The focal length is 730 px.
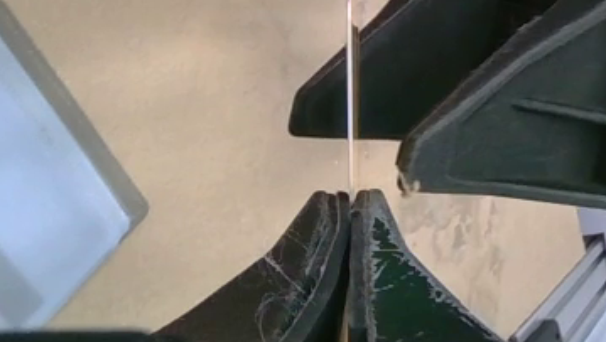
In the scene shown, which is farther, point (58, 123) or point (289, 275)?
point (58, 123)

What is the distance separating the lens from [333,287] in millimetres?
96

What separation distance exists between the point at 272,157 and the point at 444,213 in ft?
0.612

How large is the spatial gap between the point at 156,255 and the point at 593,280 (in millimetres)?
568

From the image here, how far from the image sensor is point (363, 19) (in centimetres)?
47.5

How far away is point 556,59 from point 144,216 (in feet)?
0.638

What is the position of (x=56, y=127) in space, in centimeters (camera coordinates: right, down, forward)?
(-9.0, -1.7, 28.1)

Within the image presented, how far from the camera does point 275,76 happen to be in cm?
39.6

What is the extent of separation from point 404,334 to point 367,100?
12.9 centimetres

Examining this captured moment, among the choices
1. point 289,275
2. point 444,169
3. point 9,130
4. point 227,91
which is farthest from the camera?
point 227,91

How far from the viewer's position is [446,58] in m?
0.213

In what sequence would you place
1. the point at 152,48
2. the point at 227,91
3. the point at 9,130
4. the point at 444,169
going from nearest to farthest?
the point at 444,169 < the point at 9,130 < the point at 152,48 < the point at 227,91

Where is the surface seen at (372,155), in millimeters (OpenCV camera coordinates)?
(44, -10, 458)

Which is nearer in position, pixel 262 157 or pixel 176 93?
pixel 176 93

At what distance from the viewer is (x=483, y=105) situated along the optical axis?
0.170m

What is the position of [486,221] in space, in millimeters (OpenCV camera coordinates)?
(148, 40, 578)

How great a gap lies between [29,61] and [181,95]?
7.8 cm

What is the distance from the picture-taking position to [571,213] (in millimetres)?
737

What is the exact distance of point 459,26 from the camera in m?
0.212

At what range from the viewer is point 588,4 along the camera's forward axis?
17.1 cm

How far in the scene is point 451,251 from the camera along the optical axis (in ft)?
1.718

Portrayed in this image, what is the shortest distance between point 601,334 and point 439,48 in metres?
0.616

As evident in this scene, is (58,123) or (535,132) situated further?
(58,123)
